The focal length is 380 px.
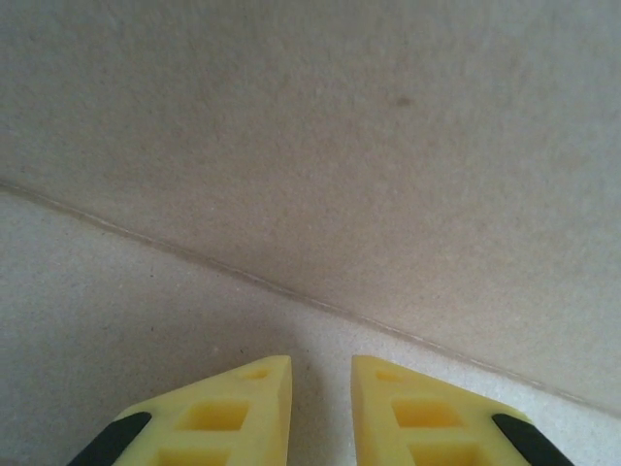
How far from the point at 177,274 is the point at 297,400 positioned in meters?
0.04

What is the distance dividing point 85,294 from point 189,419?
40 mm

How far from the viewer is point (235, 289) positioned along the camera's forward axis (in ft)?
0.34

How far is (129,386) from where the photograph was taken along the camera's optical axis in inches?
3.28

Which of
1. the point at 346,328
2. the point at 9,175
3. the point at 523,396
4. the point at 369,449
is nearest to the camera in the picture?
the point at 369,449

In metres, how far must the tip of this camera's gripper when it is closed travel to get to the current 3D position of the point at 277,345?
0.02

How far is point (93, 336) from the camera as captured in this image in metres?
0.08

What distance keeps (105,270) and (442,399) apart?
0.08 meters

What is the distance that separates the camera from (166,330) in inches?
3.56

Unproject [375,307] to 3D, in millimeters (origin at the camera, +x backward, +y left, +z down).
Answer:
(-108, -17, 21)

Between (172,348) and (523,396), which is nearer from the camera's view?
(172,348)

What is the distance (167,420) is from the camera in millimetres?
62

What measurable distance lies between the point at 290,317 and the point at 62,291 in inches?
2.17

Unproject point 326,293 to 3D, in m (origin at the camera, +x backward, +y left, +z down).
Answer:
(-0.107, -0.003, 0.017)

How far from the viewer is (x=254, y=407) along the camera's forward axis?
66 millimetres

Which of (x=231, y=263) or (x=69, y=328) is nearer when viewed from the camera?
(x=69, y=328)

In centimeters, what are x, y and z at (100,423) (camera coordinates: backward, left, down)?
(-7.9, 4.5, 4.0)

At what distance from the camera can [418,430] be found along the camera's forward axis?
59 millimetres

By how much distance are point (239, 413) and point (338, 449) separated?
4.5cm

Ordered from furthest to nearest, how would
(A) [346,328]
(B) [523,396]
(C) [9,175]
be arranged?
(B) [523,396] → (A) [346,328] → (C) [9,175]

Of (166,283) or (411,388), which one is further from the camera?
(166,283)

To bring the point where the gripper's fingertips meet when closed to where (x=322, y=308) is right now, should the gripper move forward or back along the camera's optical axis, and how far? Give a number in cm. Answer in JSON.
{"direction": "forward", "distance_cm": 1.8}

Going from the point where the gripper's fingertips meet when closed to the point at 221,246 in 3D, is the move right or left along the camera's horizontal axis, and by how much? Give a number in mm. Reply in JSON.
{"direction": "left", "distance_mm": 25}

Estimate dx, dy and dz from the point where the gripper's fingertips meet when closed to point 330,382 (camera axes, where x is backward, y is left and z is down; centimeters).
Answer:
(-1.3, -0.3, 0.6)

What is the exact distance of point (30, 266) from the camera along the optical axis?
0.268 feet

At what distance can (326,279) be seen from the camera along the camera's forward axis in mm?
101
